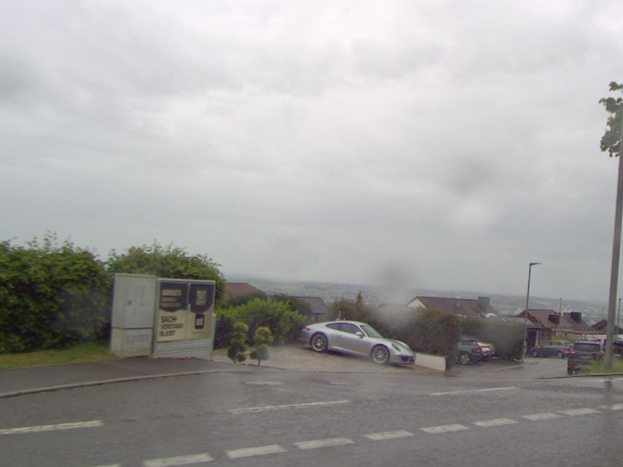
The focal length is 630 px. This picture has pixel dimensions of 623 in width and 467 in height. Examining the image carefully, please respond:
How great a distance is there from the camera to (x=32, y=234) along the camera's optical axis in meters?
13.3

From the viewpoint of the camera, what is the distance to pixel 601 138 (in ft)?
56.9

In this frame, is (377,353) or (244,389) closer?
(244,389)

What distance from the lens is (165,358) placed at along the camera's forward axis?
12461mm

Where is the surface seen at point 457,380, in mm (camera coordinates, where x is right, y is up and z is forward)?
(2227, -2145, 9333)

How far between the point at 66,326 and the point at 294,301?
18353 millimetres

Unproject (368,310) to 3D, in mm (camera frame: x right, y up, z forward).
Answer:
(2488, -3222, 27111)

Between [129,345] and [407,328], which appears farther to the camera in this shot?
[407,328]

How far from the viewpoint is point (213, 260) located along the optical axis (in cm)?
1573

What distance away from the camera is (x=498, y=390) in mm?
8187

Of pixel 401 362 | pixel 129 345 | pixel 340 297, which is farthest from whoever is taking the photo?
pixel 340 297

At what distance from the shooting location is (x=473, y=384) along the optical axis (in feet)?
29.4

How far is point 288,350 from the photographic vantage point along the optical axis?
2081 cm

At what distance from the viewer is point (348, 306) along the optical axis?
26.7m

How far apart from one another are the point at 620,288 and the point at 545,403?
40.7 ft

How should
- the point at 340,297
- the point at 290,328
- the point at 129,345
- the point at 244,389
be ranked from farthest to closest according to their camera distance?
the point at 340,297, the point at 290,328, the point at 129,345, the point at 244,389

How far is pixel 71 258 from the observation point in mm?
13453

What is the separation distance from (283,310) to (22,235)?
1255 cm

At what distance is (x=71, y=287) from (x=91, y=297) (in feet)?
1.60

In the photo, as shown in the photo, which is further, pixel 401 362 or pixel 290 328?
pixel 290 328

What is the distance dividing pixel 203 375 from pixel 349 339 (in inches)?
509

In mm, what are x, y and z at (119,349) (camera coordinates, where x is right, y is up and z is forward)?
(-3512, -2080, 12060)

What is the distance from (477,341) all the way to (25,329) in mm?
29200
